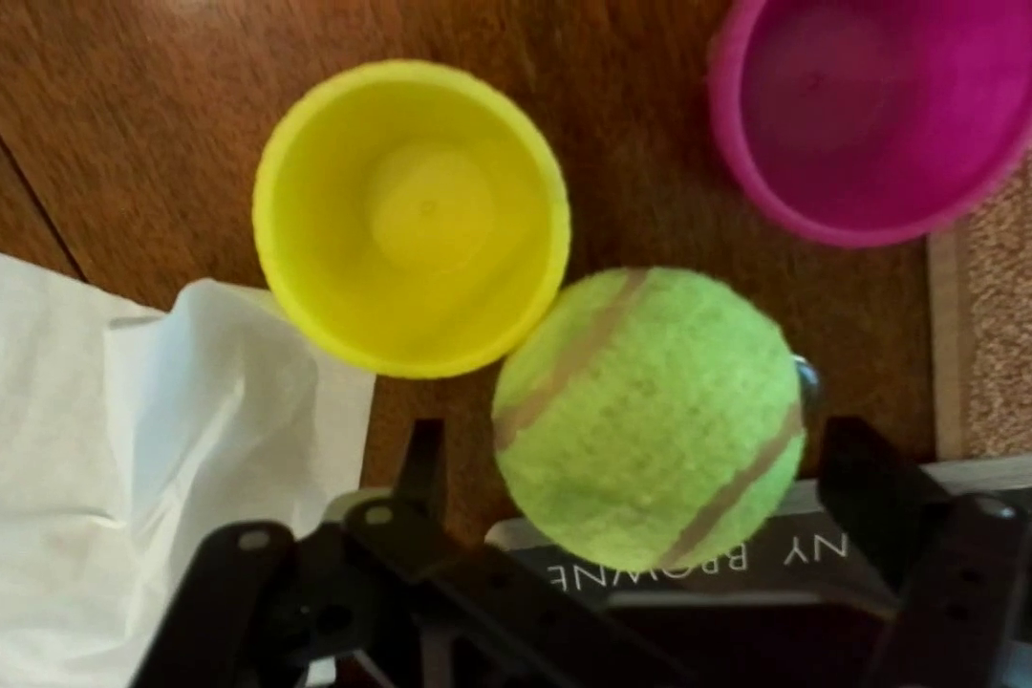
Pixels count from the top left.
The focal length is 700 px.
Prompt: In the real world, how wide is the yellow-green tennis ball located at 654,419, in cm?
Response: approximately 5.6 cm

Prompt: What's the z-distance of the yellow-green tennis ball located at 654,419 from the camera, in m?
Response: approximately 0.120 m

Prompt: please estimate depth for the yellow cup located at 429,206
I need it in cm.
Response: approximately 16.0 cm

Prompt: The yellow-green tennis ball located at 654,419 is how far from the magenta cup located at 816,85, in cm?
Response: approximately 8.7 cm

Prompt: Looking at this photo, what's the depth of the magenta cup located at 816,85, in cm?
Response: approximately 15.2 cm

